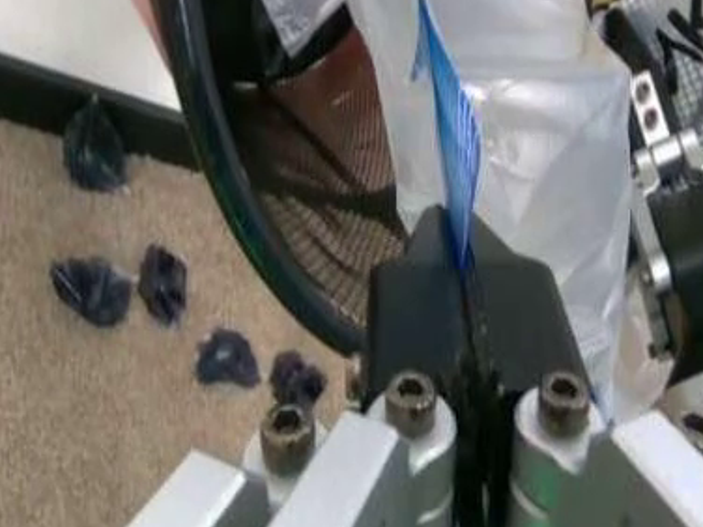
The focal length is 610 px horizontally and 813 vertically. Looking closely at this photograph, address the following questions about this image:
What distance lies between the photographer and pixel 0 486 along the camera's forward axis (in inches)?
16.28

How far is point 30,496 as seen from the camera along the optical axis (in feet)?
1.379

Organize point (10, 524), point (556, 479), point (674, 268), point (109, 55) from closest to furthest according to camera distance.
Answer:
point (556, 479) < point (674, 268) < point (10, 524) < point (109, 55)

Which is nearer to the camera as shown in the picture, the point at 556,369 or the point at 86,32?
the point at 556,369

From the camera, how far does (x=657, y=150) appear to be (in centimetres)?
22.7

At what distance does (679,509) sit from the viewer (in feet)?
0.205

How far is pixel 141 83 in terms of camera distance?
547 millimetres

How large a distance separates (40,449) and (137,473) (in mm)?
66

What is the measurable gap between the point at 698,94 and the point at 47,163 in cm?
49.7

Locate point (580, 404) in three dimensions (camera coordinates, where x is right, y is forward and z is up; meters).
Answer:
(0.032, 0.083, -0.015)

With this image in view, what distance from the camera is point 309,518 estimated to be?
0.068m

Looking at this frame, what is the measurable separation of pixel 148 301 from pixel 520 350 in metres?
0.477

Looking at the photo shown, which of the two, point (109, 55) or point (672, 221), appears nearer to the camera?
point (672, 221)

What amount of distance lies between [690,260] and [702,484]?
0.151m

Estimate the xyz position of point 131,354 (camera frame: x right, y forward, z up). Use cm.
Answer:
(-17.5, 50.4, -5.5)

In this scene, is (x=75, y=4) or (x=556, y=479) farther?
(x=75, y=4)

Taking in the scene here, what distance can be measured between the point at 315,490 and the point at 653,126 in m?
0.214

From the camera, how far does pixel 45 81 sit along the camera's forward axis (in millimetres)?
517

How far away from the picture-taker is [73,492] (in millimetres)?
435

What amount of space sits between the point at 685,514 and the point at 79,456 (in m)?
0.456

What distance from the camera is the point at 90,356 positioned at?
48.6 centimetres

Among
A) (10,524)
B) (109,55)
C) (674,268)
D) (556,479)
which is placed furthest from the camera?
(109,55)

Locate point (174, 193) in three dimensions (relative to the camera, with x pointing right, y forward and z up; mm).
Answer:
(-167, 596, 50)
